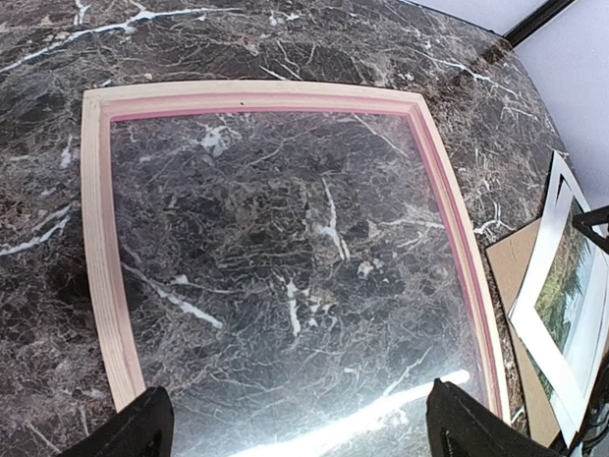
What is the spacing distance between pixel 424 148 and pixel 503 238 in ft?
0.501

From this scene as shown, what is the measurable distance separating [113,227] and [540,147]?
2.081ft

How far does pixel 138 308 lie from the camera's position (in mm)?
198

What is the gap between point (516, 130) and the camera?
18.12 inches

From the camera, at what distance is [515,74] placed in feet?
1.772

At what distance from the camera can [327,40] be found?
1.106 ft

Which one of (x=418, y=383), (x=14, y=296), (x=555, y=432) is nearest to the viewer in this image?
(x=14, y=296)

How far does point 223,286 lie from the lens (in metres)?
0.225

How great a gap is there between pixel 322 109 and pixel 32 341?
0.301 meters

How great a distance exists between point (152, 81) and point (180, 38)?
0.192ft

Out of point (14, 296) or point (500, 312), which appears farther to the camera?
point (500, 312)

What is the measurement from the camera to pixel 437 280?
0.987ft

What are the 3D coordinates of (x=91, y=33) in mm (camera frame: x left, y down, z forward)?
(195, -181, 232)

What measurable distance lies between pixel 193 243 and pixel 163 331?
64 millimetres

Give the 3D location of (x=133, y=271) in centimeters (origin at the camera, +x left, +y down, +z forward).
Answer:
(11.4, 2.9, 20.3)

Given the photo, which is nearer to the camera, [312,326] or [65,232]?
[65,232]

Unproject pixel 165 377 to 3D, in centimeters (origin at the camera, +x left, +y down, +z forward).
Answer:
(9.0, 9.7, 19.2)

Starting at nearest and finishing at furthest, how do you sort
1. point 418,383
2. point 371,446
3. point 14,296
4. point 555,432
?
point 14,296 → point 371,446 → point 418,383 → point 555,432

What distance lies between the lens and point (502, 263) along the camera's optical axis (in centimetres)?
34.4

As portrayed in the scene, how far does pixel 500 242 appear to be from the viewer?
1.157ft

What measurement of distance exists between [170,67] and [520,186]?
460 millimetres

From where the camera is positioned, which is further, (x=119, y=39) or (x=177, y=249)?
(x=119, y=39)

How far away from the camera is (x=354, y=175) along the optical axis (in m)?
0.295
